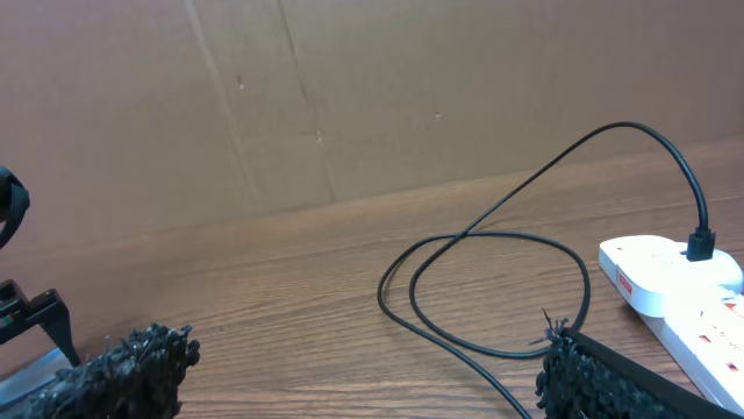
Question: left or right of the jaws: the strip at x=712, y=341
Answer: Right for the strip at x=712, y=341.

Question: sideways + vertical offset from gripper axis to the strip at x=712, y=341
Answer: Go 223 millimetres right and 110 millimetres down.

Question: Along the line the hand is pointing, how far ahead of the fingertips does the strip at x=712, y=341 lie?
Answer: About 116 millimetres.

